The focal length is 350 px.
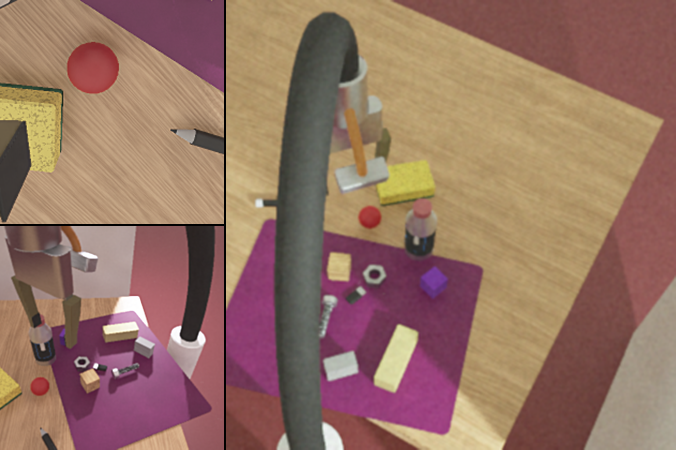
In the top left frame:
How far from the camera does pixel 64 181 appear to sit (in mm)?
342

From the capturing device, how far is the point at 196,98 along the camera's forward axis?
0.29 metres

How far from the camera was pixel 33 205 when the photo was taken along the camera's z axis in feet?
1.18

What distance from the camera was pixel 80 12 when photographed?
0.26m

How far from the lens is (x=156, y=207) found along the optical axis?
1.142 feet
